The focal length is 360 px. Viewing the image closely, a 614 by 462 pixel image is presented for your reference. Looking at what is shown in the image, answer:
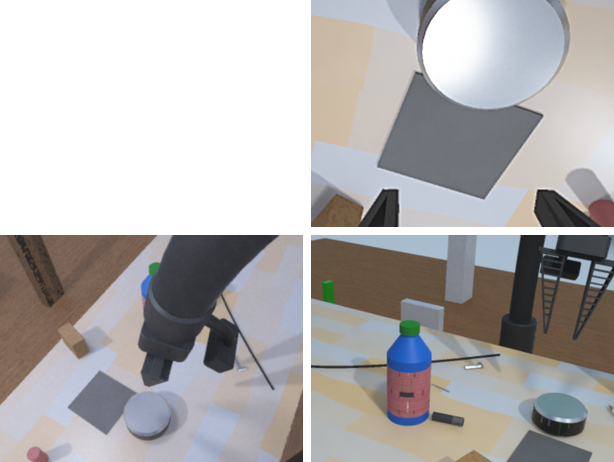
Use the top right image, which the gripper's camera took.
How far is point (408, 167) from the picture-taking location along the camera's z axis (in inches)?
11.83

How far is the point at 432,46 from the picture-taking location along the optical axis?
0.655ft

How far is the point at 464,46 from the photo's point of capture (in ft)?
0.659

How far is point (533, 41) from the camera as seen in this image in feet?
0.661

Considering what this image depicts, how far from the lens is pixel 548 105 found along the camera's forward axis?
0.271 meters

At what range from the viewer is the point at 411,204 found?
0.332m

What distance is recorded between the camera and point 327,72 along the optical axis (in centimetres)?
24.5
